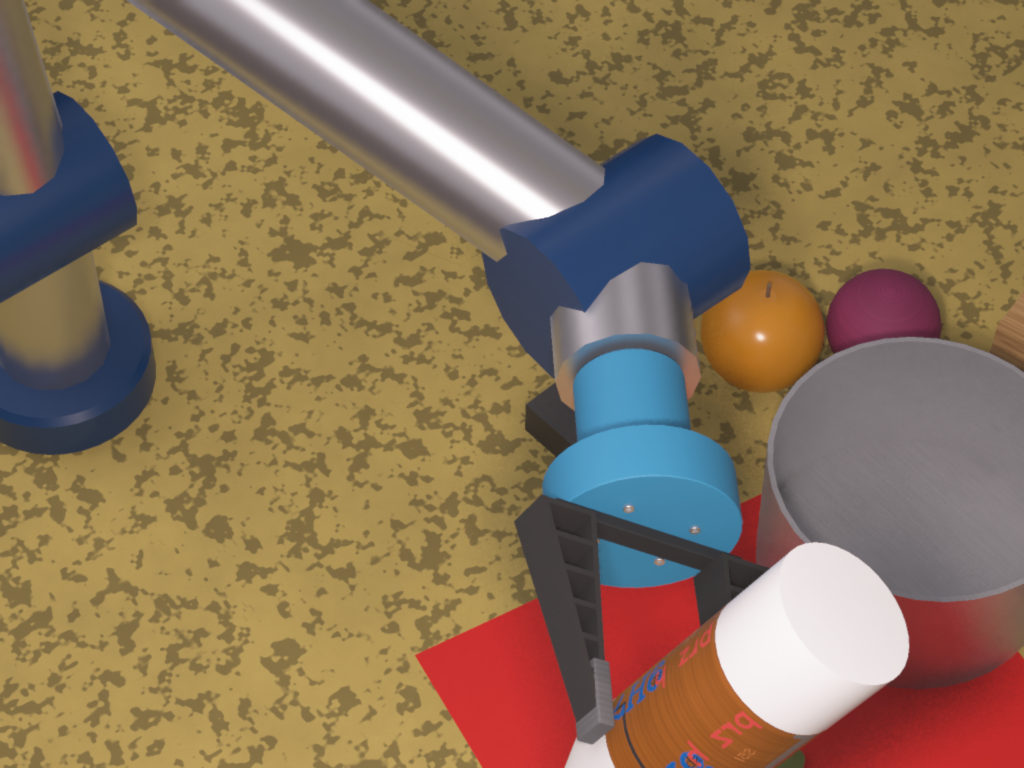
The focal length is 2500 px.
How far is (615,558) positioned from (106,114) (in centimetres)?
64.7

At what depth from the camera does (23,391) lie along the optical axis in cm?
142.1

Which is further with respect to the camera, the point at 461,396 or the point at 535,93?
the point at 535,93

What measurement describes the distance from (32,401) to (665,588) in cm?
37.3

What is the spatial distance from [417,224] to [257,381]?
0.152m

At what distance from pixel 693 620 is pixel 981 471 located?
0.195 m

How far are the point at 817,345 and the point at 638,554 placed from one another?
1.287ft

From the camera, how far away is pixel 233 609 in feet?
4.520

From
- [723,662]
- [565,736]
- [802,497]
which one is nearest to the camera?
[723,662]

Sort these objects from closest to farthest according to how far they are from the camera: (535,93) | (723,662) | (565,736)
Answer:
(723,662)
(565,736)
(535,93)

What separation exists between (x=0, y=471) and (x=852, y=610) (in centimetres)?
65.6

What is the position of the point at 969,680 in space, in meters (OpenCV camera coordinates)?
(0.248, 0.161, 1.355)

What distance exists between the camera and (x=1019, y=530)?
1409 millimetres

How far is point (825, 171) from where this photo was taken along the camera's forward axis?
1.572 metres

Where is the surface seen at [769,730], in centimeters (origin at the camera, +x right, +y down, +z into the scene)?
(9.6, 12.9, 93.0)

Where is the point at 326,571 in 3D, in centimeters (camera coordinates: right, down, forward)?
(-10.3, 10.5, 139.3)

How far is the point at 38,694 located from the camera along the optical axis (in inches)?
52.95

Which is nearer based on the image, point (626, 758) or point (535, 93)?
point (626, 758)

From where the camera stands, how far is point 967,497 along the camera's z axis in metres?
1.422

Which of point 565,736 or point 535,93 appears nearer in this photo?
point 565,736

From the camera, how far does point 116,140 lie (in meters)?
1.580

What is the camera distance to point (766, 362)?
1424 mm

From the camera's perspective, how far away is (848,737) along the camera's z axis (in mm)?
1335
